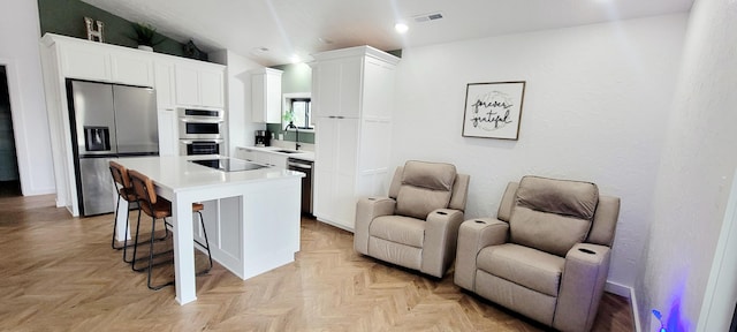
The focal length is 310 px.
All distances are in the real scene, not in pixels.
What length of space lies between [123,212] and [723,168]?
4361 millimetres

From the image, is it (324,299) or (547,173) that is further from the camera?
(547,173)

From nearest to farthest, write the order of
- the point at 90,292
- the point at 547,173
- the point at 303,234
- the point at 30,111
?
the point at 90,292 → the point at 547,173 → the point at 303,234 → the point at 30,111

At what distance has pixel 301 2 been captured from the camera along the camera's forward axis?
3.24m

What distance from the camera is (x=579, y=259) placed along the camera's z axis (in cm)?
195

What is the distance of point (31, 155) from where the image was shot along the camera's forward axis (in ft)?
15.4

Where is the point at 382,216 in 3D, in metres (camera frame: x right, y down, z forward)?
(0.14, 0.49, 3.08)

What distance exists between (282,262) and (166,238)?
1489 mm

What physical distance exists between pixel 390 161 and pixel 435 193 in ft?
3.28

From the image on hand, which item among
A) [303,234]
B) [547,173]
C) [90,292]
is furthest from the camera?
[303,234]

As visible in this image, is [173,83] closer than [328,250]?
No

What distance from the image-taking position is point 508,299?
2.21 metres

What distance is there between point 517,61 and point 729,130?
2066mm

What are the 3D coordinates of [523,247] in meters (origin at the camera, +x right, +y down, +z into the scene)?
(1.21, 0.64, 2.46)

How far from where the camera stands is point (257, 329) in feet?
6.58

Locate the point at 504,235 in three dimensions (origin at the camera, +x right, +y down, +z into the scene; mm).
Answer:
(1129, 576, 2592)

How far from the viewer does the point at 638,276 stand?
244 cm

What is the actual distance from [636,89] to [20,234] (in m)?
6.04

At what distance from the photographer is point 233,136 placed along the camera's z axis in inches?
215

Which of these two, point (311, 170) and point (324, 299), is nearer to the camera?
point (324, 299)

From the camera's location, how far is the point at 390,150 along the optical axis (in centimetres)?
398

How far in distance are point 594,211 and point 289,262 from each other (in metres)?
2.56

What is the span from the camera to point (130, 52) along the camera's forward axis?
169 inches
